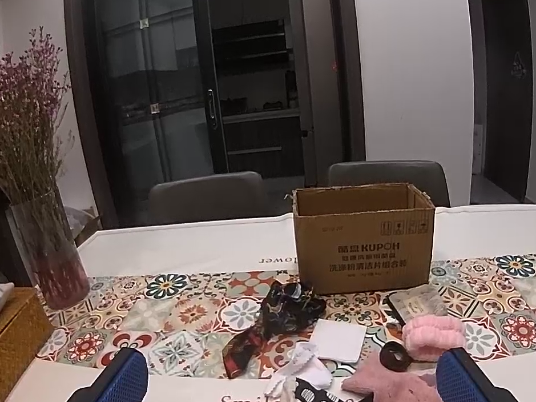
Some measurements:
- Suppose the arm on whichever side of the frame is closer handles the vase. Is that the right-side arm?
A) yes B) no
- B)
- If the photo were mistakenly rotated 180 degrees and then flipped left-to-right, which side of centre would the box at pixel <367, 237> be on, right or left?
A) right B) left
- A)
